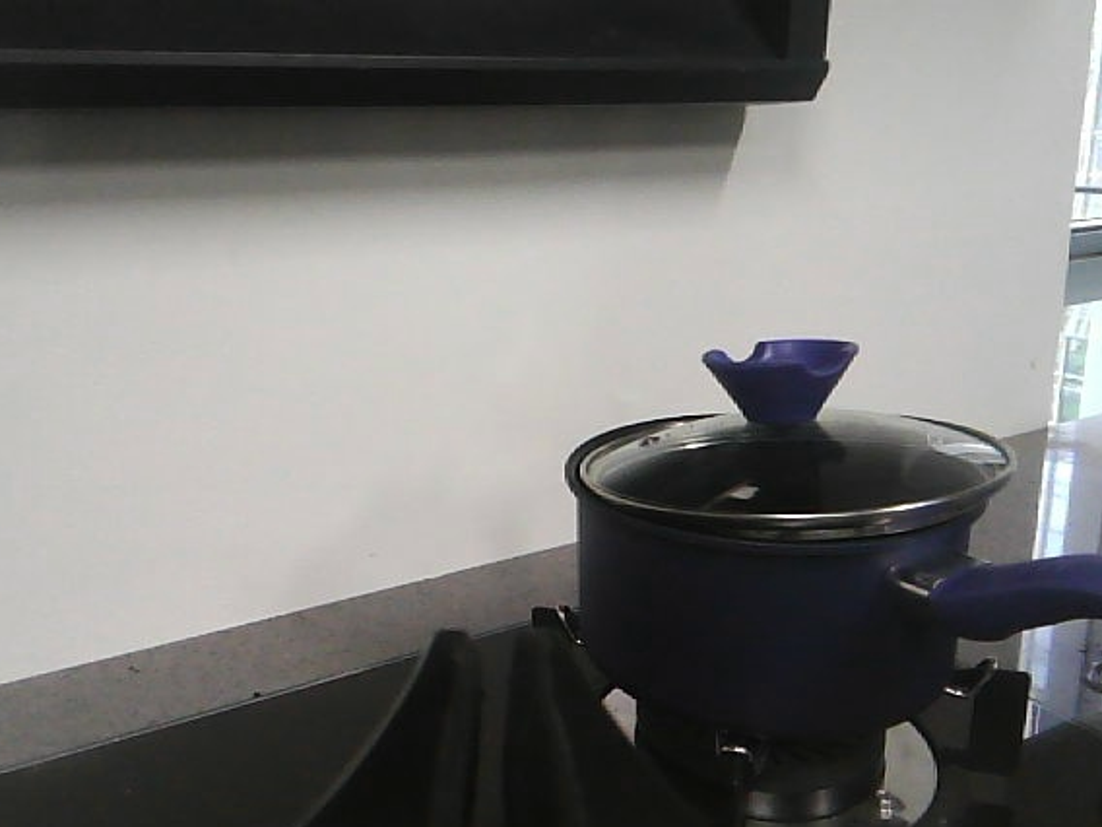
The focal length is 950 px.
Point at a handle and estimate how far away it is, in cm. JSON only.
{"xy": [1031, 589], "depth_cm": 30.2}
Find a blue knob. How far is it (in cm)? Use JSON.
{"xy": [778, 379], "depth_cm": 36.7}
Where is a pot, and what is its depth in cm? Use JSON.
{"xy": [759, 612], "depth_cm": 34.0}
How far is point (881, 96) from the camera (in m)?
0.72
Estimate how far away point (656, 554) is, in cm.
35.7
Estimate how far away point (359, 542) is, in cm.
61.6
